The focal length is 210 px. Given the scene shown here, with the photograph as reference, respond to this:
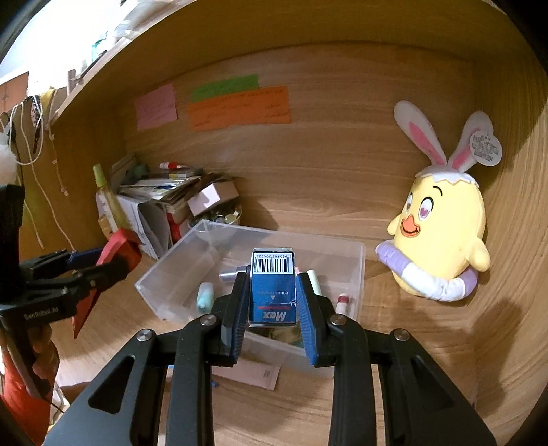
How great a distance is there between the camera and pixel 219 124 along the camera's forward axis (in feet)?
1.179

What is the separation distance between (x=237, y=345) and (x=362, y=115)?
0.333m

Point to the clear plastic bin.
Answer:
(171, 268)

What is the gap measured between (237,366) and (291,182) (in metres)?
0.306

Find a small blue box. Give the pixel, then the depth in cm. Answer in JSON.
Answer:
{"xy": [273, 288], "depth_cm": 12.0}

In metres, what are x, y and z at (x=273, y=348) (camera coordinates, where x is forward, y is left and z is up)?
(0.163, -0.003, -0.104)

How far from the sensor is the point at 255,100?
12.32 inches

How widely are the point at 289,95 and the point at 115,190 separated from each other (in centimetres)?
41.0

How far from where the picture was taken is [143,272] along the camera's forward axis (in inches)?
14.18

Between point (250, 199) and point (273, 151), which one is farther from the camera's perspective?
point (250, 199)

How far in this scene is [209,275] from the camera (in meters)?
0.343

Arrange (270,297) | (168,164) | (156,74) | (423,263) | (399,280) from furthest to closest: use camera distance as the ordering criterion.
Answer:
1. (168,164)
2. (156,74)
3. (399,280)
4. (423,263)
5. (270,297)

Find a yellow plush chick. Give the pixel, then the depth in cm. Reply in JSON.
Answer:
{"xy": [442, 237], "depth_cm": 18.1}

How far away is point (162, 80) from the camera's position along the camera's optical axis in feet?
1.054

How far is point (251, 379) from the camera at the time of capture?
186mm

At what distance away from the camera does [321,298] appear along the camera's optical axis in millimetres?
94

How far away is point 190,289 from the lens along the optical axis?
0.313 metres

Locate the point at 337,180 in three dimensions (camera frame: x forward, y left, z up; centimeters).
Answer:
(34.4, -11.6, 8.0)

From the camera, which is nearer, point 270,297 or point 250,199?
point 270,297

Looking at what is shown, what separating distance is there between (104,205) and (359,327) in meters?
0.456
